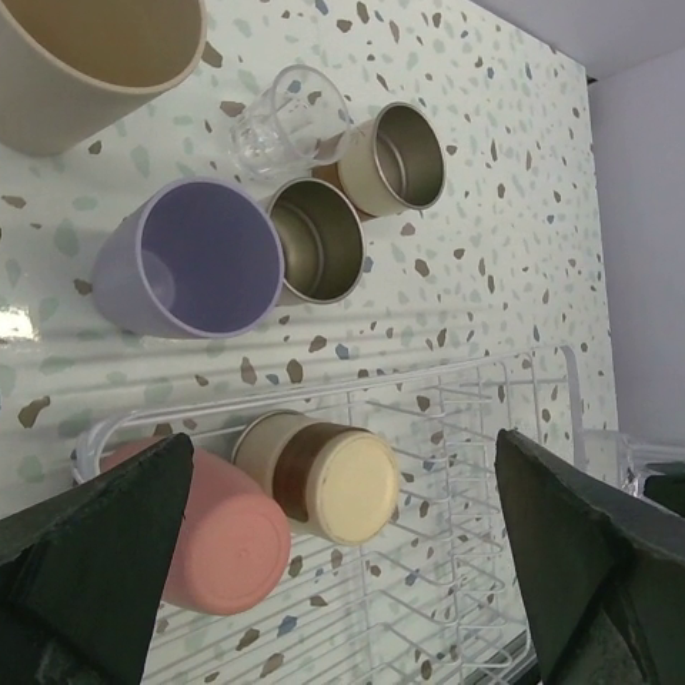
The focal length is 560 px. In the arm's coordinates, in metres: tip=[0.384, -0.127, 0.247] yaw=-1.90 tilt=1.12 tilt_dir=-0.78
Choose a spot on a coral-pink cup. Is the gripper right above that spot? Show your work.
Coral-pink cup: at (231, 552)
Where the gripper would land: (86, 420)
Offset right in the picture ≈ 0.023 m
Offset up in the picture ≈ -0.053 m
Picture right, in the arm's axes = (cos(yaw), sin(yaw)) = (cos(-1.90), sin(-1.90)) = (-0.323, -0.946)
Picture up, in the arm's axes = (-sin(yaw), cos(yaw)) = (0.946, -0.323)
Move = offset right × picture right + offset up × picture up = 0.023 × (-0.323, -0.946) + (-0.053) × (0.946, -0.323) = (-0.058, -0.005) m
Target = tip + move = (0.384, -0.127) + (-0.058, -0.005) = (0.326, -0.132) m
Distance to move = √((-0.058)² + (-0.005)²) = 0.058 m
Lined up (within 0.02 m)? 0.058 ≥ 0.02, so no
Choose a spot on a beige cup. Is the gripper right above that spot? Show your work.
Beige cup: at (54, 70)
Where the gripper would land: (86, 420)
Offset right in the picture ≈ -0.053 m
Offset up in the picture ≈ 0.134 m
Picture right, in the arm's axes = (cos(yaw), sin(yaw)) = (cos(-1.90), sin(-1.90)) = (-0.323, -0.946)
Picture up, in the arm's axes = (-sin(yaw), cos(yaw)) = (0.946, -0.323)
Move = offset right × picture right + offset up × picture up = -0.053 × (-0.323, -0.946) + 0.134 × (0.946, -0.323) = (0.144, 0.007) m
Target = tip + move = (0.384, -0.127) + (0.144, 0.007) = (0.528, -0.120) m
Distance to move = √(0.144² + 0.007²) = 0.144 m
Lined up (within 0.02 m)? 0.144 ≥ 0.02, so no
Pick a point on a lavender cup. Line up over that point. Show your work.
Lavender cup: at (190, 267)
Where the gripper would land: (86, 420)
Offset right in the picture ≈ 0.047 m
Offset up in the picture ≈ 0.094 m
Picture right, in the arm's axes = (cos(yaw), sin(yaw)) = (cos(-1.90), sin(-1.90)) = (-0.323, -0.946)
Picture up, in the arm's axes = (-sin(yaw), cos(yaw)) = (0.946, -0.323)
Move = offset right × picture right + offset up × picture up = 0.047 × (-0.323, -0.946) + 0.094 × (0.946, -0.323) = (0.074, -0.075) m
Target = tip + move = (0.384, -0.127) + (0.074, -0.075) = (0.458, -0.202) m
Distance to move = √(0.074² + (-0.075)²) = 0.105 m
Lined up before moving (within 0.02 m)? 0.105 ≥ 0.02, so no
